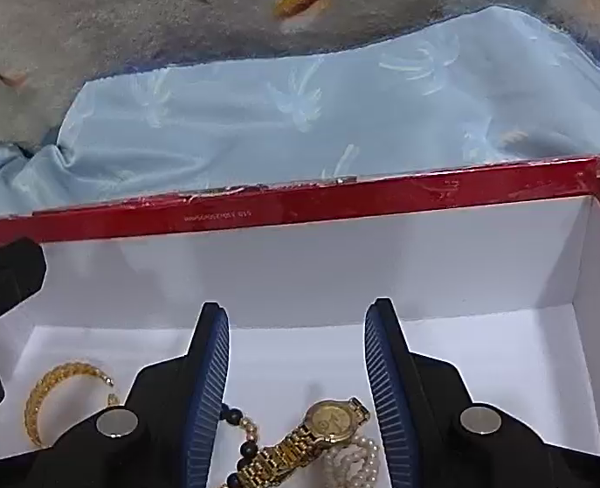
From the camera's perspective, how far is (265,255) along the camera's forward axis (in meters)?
0.242

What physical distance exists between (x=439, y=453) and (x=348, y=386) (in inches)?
6.75

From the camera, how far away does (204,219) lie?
23.2cm

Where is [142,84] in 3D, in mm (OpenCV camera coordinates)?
(-113, -113, 365)

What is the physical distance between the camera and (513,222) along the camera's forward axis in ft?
0.691

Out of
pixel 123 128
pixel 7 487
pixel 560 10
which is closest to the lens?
pixel 7 487

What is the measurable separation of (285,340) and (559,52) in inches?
8.26

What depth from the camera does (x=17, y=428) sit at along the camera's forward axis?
263 mm

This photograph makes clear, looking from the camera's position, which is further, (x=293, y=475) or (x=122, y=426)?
(x=293, y=475)

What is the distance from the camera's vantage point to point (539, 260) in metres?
0.224

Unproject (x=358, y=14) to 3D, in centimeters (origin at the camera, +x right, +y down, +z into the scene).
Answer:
(3.7, -14.2, 31.5)

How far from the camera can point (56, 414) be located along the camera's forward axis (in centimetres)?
26.5

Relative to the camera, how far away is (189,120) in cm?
35.1

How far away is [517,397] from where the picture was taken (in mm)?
220

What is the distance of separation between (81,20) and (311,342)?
10.86 inches

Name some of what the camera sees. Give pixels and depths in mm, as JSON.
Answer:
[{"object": "gold watch", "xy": [311, 435], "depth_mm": 225}]

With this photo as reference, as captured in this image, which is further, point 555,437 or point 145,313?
point 145,313
